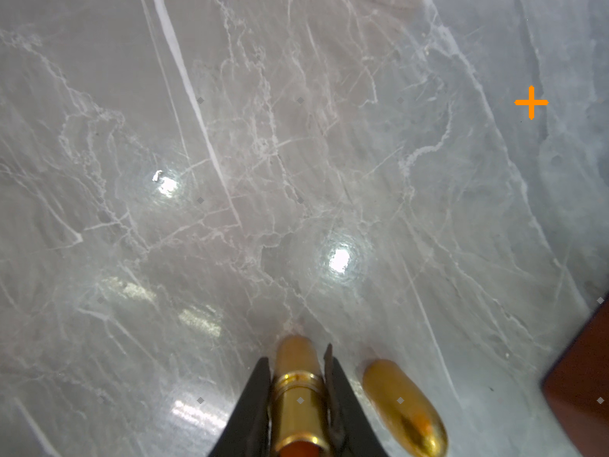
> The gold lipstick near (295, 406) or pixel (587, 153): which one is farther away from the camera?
Of the gold lipstick near (295, 406) and pixel (587, 153), the one sitting further away is pixel (587, 153).
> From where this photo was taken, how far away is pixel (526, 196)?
The depth of pixel (526, 196) is 13.3 centimeters.
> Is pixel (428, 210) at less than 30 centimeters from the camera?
yes
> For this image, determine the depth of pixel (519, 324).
Pixel (519, 324) appears at a camera distance of 12.9 centimeters.
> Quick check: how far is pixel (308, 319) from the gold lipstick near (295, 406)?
The vector from pixel (308, 319) to the gold lipstick near (295, 406) has a length of 4.9 centimeters.
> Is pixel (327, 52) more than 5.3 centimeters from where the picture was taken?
yes
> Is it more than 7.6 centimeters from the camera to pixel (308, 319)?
yes
